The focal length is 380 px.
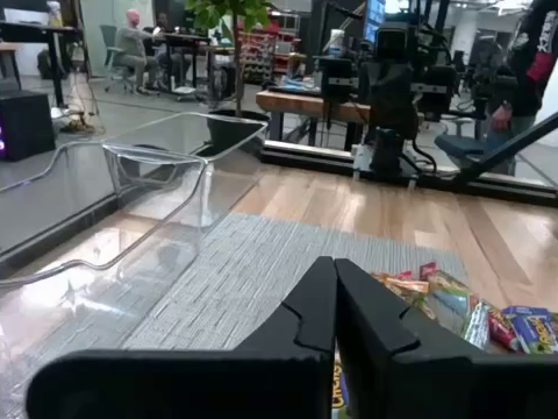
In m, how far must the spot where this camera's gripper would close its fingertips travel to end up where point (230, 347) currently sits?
0.235

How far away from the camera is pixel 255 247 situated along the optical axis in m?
0.472

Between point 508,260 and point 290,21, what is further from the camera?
point 290,21

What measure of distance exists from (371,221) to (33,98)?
369.0cm

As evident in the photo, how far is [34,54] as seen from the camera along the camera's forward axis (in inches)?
165.58

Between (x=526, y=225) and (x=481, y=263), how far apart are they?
19.1 cm

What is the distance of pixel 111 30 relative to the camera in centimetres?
460.9

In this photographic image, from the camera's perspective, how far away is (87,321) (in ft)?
1.101

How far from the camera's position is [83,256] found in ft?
1.405

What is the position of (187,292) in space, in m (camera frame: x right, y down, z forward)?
(-0.090, 0.083, 0.381)

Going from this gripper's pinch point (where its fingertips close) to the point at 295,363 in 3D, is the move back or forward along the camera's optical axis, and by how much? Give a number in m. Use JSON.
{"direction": "back", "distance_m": 0.074}

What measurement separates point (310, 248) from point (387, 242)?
109mm

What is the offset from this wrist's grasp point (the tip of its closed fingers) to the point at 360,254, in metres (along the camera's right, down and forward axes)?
(0.086, 0.037, 0.361)

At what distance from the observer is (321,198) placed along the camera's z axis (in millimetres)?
631

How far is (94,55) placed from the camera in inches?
183.54

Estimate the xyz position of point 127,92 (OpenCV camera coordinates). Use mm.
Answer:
(-1890, -1463, 4841)

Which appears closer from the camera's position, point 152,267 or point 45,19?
point 152,267

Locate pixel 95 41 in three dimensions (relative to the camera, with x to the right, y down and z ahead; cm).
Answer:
(-216.9, -199.8, 461.3)

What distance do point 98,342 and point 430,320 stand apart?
12.34 inches

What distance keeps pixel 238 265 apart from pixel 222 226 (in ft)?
0.326

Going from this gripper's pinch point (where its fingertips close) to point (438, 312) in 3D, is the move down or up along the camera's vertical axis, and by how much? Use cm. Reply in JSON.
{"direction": "down", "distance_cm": 7.7}

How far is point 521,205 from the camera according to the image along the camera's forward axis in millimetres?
662

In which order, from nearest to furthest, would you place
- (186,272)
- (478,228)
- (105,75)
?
1. (186,272)
2. (478,228)
3. (105,75)

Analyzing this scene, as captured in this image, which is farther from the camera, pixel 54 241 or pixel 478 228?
pixel 478 228

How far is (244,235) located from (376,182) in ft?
1.099

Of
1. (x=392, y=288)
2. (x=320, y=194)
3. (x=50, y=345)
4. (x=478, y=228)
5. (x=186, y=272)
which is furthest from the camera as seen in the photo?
(x=320, y=194)

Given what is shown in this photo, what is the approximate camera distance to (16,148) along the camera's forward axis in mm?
3261
